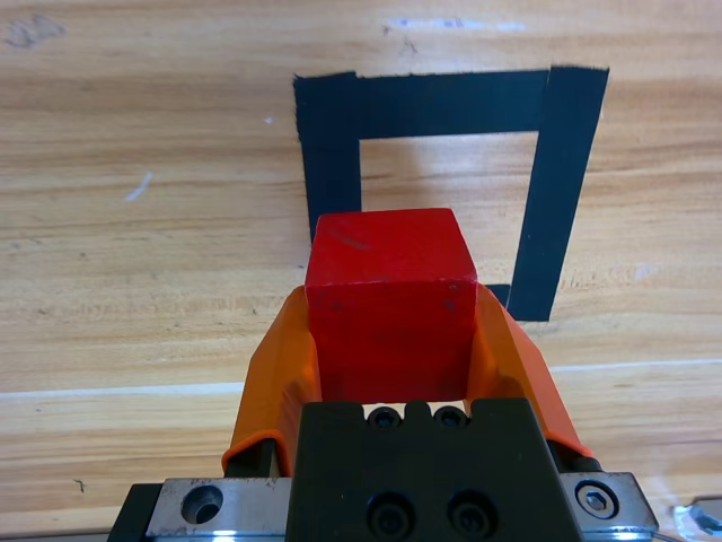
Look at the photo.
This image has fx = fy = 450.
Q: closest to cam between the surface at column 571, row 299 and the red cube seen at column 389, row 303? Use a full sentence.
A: Out of the surface at column 571, row 299 and the red cube seen at column 389, row 303, closest to the camera is the red cube seen at column 389, row 303.
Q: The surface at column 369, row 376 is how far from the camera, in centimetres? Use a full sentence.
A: The surface at column 369, row 376 sits 11.7 centimetres from the camera.
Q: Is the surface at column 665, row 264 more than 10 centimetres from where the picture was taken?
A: Yep
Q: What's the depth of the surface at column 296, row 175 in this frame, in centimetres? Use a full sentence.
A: Looking through the camera, the surface at column 296, row 175 is about 15.8 centimetres away.
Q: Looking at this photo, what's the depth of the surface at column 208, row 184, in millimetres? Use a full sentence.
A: The surface at column 208, row 184 appears at a camera distance of 158 millimetres.
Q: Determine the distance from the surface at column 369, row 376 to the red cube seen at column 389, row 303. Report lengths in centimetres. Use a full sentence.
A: The segment joining the surface at column 369, row 376 and the red cube seen at column 389, row 303 has a length of 2.3 centimetres.
